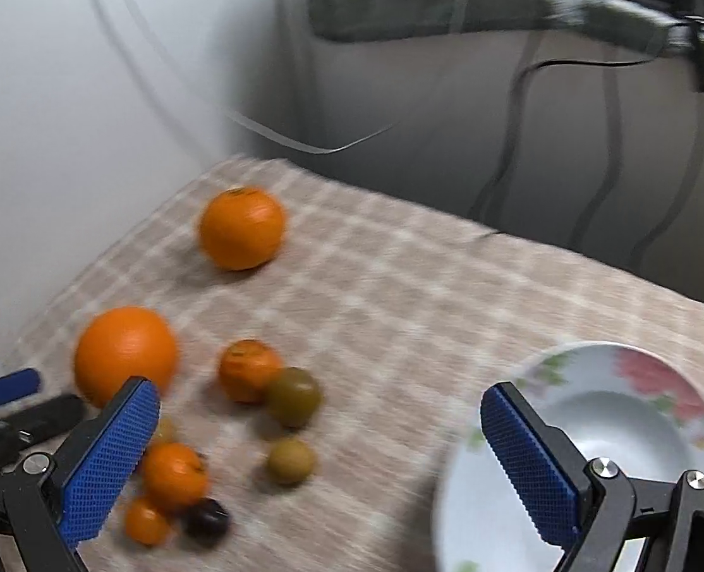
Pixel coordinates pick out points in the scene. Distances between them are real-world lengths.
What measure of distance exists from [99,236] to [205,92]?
0.202 meters

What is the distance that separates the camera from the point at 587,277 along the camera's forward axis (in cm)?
26.1

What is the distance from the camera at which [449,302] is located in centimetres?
26.2

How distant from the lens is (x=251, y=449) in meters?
0.200

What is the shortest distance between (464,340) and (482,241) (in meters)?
0.099

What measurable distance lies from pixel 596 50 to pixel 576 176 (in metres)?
0.141

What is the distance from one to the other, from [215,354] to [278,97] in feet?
1.260

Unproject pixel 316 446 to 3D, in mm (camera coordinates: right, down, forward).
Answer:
(-18, 88, 200)

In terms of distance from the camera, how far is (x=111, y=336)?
7.50 inches

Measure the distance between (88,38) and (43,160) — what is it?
0.405 ft

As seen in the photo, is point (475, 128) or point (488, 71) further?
point (475, 128)

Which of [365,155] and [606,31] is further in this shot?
[365,155]

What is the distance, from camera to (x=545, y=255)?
28.2 cm

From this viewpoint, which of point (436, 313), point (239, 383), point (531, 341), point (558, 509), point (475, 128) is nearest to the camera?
point (558, 509)

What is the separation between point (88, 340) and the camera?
186 mm

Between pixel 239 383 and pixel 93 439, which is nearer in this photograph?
pixel 93 439

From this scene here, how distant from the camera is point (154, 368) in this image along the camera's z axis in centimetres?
20.4

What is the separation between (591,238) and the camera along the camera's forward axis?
38.7 centimetres

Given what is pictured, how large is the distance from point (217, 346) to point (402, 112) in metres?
0.344

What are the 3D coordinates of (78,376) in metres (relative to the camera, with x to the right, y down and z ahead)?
(-0.155, 0.054, 0.179)

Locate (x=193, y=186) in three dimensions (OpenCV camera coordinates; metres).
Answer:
(-0.176, -0.111, 0.401)

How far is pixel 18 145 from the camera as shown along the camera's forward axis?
23.0 cm

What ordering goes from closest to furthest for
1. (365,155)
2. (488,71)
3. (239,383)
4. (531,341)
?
1. (239,383)
2. (531,341)
3. (488,71)
4. (365,155)
